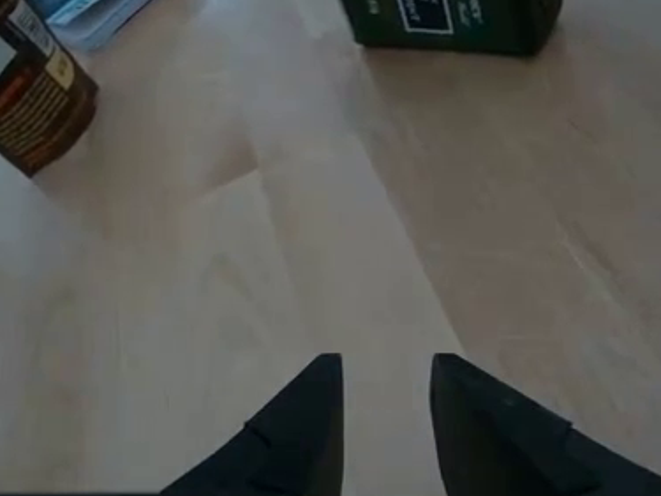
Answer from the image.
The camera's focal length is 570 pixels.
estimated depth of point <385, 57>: 0.25 meters
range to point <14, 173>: 0.31 meters
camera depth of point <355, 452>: 0.15 meters
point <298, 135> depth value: 0.24 meters
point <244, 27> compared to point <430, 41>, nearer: Point <430, 41>
